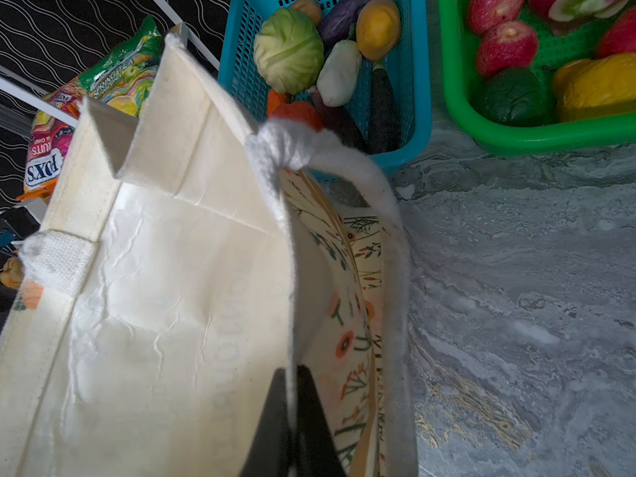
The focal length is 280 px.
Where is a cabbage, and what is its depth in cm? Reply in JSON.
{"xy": [287, 51], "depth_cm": 36.5}
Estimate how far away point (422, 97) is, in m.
0.257
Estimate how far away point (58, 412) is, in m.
0.195
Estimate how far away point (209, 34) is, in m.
0.536
